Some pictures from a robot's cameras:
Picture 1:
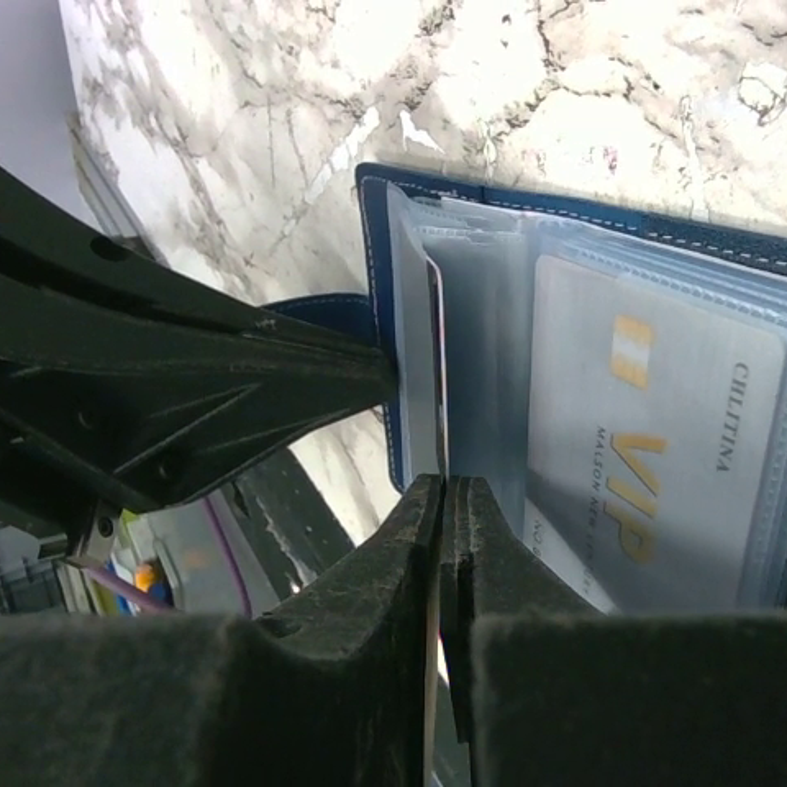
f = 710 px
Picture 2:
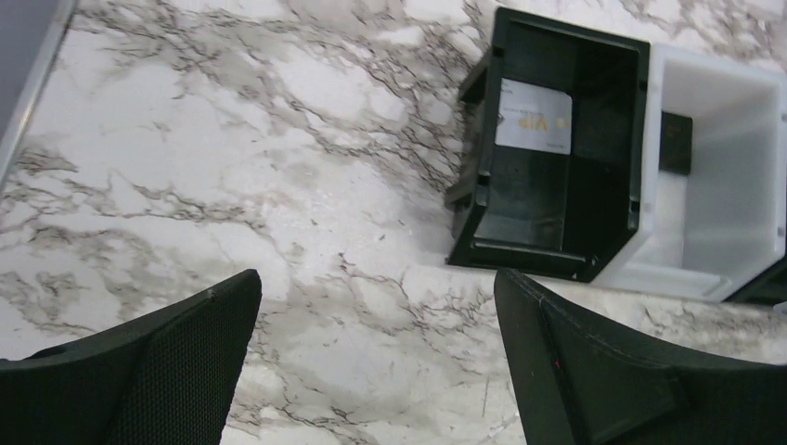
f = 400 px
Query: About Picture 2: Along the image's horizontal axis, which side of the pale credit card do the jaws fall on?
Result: left
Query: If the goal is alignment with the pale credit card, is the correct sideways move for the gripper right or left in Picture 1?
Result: right
